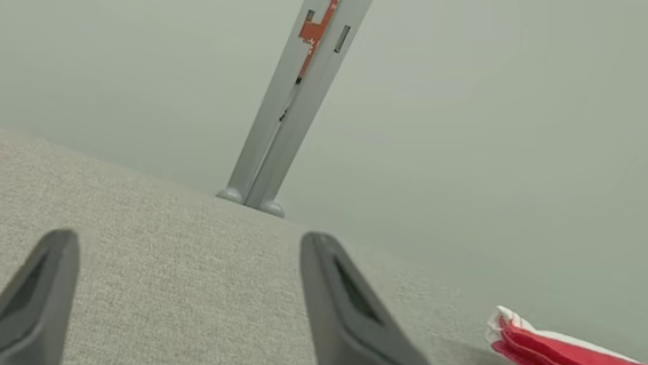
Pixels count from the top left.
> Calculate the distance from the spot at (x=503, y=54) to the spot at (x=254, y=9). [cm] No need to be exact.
Roughly 32 centimeters.
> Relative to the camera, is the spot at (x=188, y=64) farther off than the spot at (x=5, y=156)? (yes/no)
Yes
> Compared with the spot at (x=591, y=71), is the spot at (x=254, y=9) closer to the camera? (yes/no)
Yes
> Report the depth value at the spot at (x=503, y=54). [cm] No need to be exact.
Approximately 80 centimeters.
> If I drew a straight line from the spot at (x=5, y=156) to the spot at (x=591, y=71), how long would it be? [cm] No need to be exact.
It comes to 74 centimeters.
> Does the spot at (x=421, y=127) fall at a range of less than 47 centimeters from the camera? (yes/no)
No
